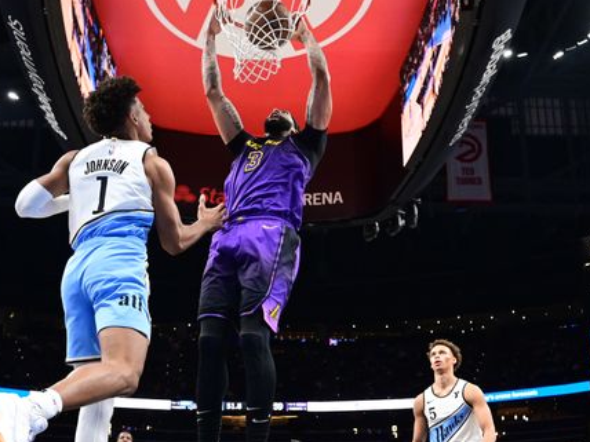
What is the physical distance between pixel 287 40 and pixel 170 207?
2.29 m

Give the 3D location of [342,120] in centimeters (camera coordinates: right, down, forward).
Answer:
(41, -88, 809)

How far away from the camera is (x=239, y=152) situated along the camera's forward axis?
5981 millimetres

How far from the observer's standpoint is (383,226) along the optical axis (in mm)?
8648

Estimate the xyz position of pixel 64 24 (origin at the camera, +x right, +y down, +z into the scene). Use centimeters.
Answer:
(-142, -121, 565)

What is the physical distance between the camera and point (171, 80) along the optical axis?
25.5ft

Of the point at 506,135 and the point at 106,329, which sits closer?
the point at 106,329

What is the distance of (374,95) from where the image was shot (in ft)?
26.3

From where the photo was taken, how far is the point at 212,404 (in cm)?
503

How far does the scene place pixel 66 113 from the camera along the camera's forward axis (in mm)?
6110

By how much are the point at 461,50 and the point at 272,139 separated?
4.36ft

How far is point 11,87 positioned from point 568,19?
45.6 ft

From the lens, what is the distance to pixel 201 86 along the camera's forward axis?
7.86 m

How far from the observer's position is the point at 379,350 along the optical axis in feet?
132

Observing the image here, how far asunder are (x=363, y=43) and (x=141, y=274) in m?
3.96

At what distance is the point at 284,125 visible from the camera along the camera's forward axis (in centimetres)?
569

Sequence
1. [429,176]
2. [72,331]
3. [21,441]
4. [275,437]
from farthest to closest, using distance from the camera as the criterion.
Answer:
[275,437]
[429,176]
[72,331]
[21,441]

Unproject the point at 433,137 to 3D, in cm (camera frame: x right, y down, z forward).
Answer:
(99, -60, 661)

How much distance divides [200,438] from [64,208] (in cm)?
152

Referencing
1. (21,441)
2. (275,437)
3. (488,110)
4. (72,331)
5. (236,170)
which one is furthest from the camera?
(275,437)

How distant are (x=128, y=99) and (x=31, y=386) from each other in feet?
106

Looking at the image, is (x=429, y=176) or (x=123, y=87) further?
(x=429, y=176)

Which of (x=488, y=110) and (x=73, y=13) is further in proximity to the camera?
(x=488, y=110)
